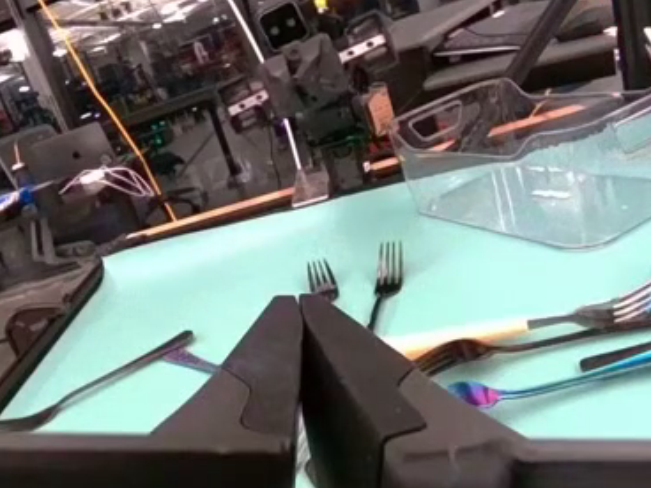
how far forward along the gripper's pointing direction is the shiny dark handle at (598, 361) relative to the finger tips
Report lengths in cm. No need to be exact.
19
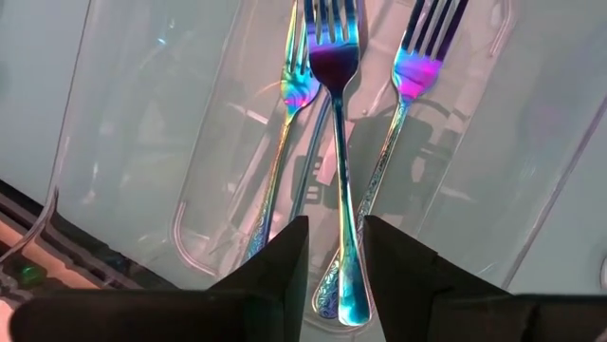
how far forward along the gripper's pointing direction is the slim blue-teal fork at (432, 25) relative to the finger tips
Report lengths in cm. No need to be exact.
8
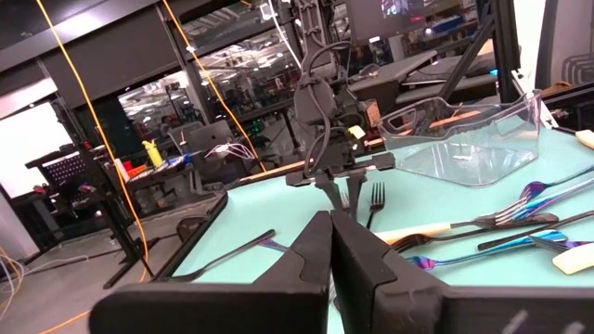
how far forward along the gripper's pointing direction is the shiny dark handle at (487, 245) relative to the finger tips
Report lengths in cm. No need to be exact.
19
